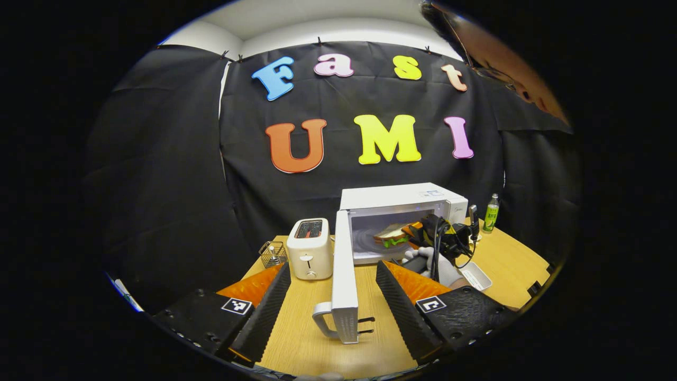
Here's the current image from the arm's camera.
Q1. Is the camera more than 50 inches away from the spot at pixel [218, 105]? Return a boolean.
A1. false

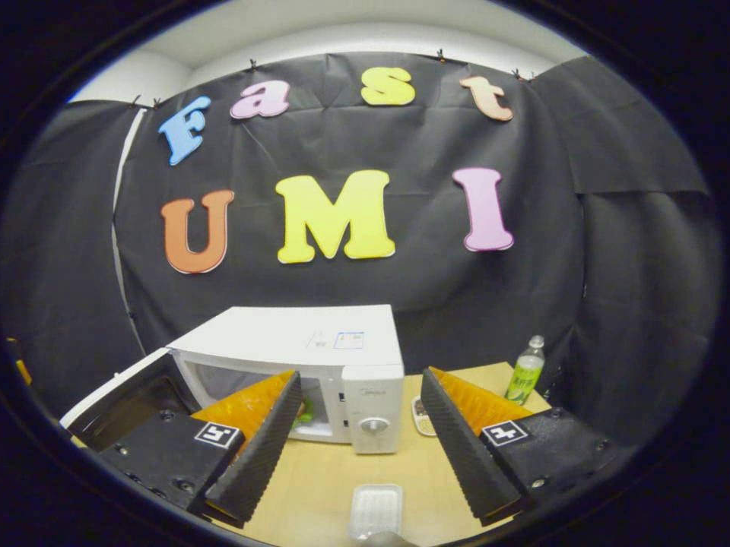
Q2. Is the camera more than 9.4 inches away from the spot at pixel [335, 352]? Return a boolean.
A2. true

